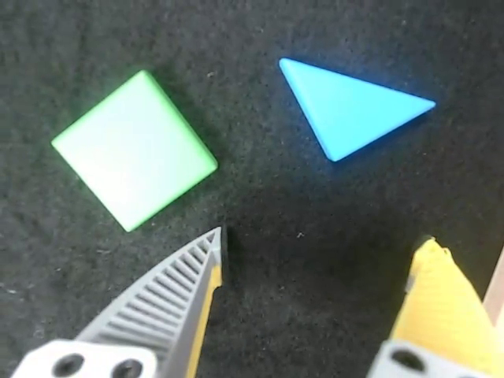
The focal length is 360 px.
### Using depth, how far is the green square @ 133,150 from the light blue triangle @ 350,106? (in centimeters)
6.5 centimeters

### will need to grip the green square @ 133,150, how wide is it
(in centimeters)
3.6 centimeters

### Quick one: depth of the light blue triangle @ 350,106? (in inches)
4.1 inches

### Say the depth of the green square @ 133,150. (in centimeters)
10.6 centimeters

